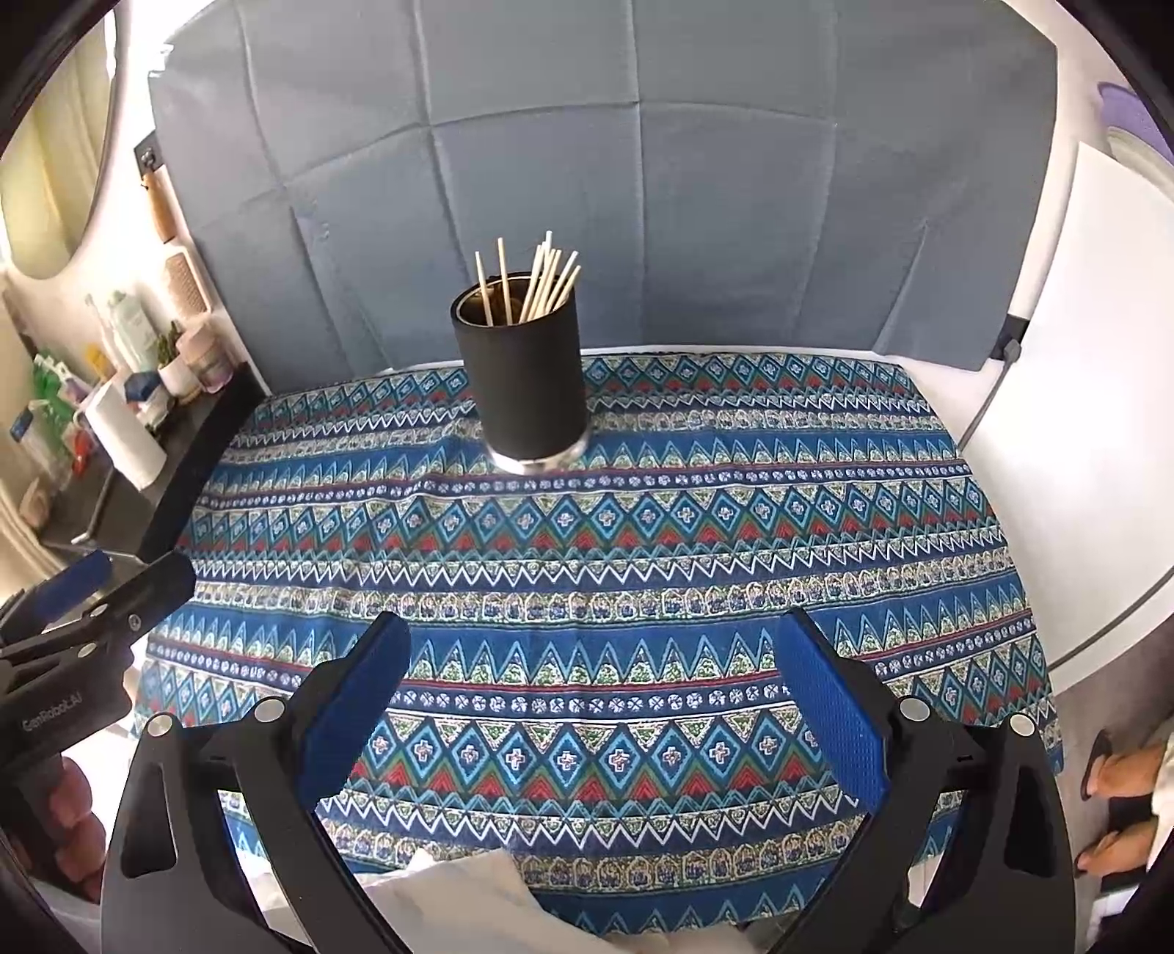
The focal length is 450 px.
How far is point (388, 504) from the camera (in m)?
0.43
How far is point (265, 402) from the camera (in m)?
0.58
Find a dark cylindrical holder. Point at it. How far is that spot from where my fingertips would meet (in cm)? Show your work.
Where the fingertips would meet: at (590, 613), depth ≈ 12.9 cm
Dark cylindrical holder: at (523, 369), depth ≈ 36.0 cm
Forward = object depth - fingertip depth = 36.0 - 12.9 = 23.1 cm
Right of the fingertips ≈ -5.3 cm
Down from the fingertips ≈ -13.5 cm
Total distance = √(forward² + right² + down²) = √(23.1² + (-5.3)² + (-13.5)²) = 27.3 cm
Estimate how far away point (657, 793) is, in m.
0.26
